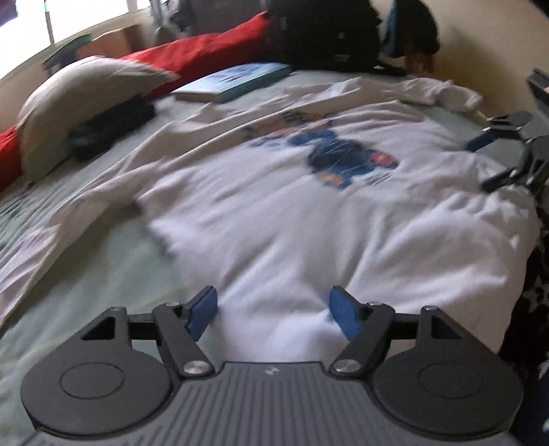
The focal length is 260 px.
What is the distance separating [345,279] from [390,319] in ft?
0.261

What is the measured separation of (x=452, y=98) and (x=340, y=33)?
1.317ft

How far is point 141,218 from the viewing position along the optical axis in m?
0.226

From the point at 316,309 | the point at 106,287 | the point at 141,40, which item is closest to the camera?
the point at 316,309

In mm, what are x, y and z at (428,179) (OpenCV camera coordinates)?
(162, -47, 233)

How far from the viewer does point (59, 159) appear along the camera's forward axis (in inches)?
15.82

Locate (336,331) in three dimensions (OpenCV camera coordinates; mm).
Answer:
(36, 63, 137)

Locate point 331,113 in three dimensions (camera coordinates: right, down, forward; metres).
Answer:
(0.086, -0.165, 0.356)

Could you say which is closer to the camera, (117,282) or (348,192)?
(117,282)

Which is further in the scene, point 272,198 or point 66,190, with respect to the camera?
point 66,190

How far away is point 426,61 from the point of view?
3.627 ft

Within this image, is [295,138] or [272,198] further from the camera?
[295,138]

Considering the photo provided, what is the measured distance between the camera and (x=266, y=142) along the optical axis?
0.302 metres

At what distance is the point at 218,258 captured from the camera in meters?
0.184

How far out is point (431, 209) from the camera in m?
0.200

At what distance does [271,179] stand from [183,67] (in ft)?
2.112

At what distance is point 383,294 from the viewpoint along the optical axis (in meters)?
0.152

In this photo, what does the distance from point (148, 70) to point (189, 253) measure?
581 mm

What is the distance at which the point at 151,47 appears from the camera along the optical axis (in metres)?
1.449

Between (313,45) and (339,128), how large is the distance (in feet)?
1.641

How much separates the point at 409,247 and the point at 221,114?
1.114ft

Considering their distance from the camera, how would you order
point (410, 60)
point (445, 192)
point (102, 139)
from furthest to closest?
point (410, 60), point (102, 139), point (445, 192)

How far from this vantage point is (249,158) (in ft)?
0.914
